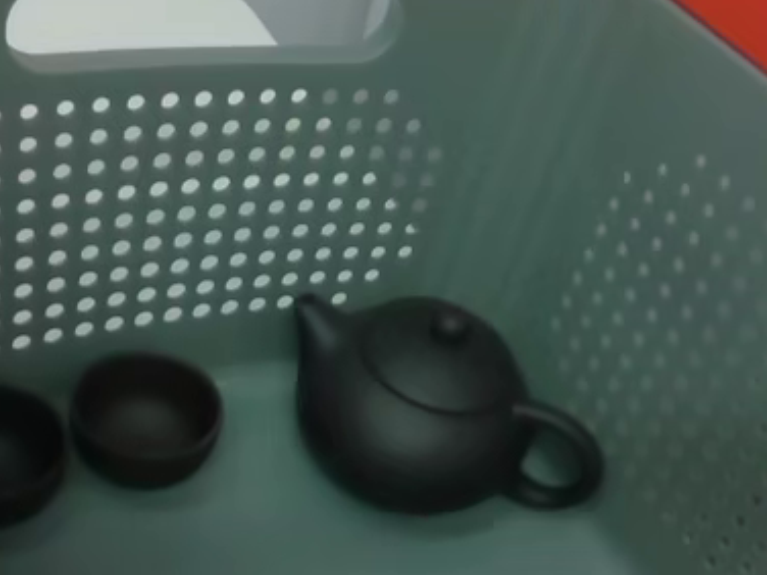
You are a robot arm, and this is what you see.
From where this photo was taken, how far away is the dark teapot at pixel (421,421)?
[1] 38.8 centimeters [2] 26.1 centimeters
1
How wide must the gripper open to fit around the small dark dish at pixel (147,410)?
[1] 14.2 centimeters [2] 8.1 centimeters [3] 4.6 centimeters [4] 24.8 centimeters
3
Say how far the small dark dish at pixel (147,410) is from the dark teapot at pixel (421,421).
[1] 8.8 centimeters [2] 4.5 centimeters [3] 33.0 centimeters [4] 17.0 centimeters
1
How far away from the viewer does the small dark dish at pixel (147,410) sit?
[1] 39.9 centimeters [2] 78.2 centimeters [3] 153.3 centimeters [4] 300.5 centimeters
1
